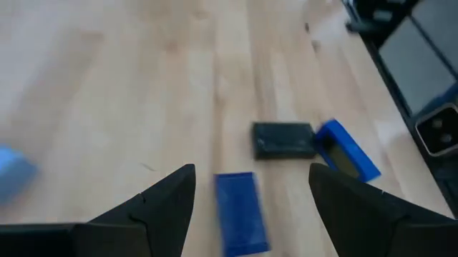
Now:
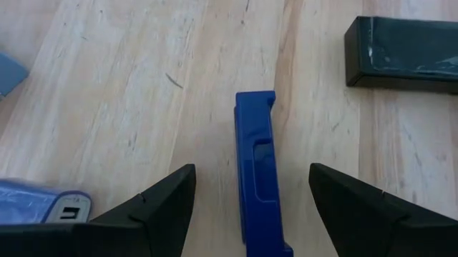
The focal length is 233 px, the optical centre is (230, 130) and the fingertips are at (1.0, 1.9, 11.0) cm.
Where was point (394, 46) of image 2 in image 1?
[271, 137]
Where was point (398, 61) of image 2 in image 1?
[275, 145]
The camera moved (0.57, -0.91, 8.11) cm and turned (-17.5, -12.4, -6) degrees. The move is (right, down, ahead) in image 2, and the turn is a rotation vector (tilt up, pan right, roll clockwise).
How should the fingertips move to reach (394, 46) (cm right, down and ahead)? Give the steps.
Same point in image 1: (271, 137)
Lens distortion: small
Without the rotation = (271, 137) rotated by (17.5, 12.4, 6) degrees = (332, 70)
Shift in x = 332 − 394 = -62 px
Pixels from centre = 332 − 230 = 102 px
Depth = (focal length × move right − pixels from centre × move ahead) ÷ shift = (233 × 0.57 − 102 × 8.11) ÷ (-62) = (132.81 − 827.22) ÷ (-62) = -694.41 ÷ (-62) = 11.2 cm
Right of the camera = (x − centre x) × depth ÷ focal length = (394 − 230) × 11.2 ÷ 233 = 7.9 cm
Down from the camera = (y − centre y) × depth ÷ focal length = (46 − 130) × 11.2 ÷ 233 = -4.0 cm
From the fingertips = (right, down, depth) − fingertips = (7.9, -4.0, 11.2) − (1.0, 1.9, 11.0) = (6.9, -5.9, 0.2) cm
Between the fingers? no
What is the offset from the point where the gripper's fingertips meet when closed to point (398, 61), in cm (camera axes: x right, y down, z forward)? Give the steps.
Same point in image 1: (275, 145)
Lens distortion: small
Without the rotation = (275, 145) rotated by (17.5, 12.4, 6) degrees = (335, 79)
Shift in x = 335 − 398 = -63 px
Pixels from centre = 335 − 230 = 105 px
Depth = (focal length × move right − pixels from centre × move ahead) ÷ shift = (233 × 0.57 − 105 × 8.11) ÷ (-63) = (132.81 − 851.55) ÷ (-63) = -718.74 ÷ (-63) = 11.4 cm
Right of the camera ≈ 8.4 cm
Down from the camera ≈ -3.4 cm
From the fingertips = (right, down, depth) − fingertips = (8.4, -3.4, 11.4) − (1.0, 1.9, 11.0) = (7.4, -5.3, 0.4) cm
Between the fingers? no
